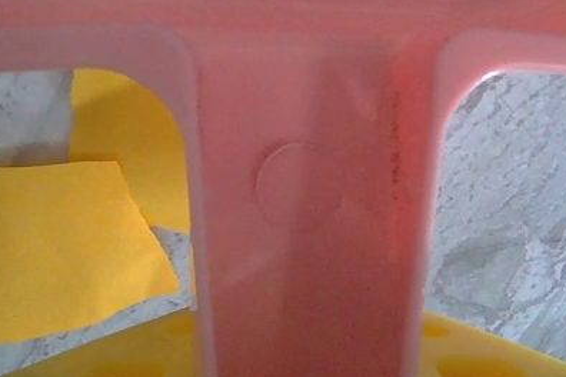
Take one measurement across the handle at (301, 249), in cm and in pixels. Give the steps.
Real size ≈ 2.4 cm
Opposite edges: (195, 249), (426, 249)
Apparent size = 426 - 195 = 231 px
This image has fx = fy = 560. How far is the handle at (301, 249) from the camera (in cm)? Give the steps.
Distance = focal length × real size / apparent size = 560 × 2.4 / 231 = 5.8 cm
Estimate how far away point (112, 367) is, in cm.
6.7
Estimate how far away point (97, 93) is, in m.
0.115
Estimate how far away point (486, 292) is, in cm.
17.3
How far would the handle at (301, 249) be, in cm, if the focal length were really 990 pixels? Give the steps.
Distance = focal length × real size / apparent size = 990 × 2.4 / 231 = 10.3 cm
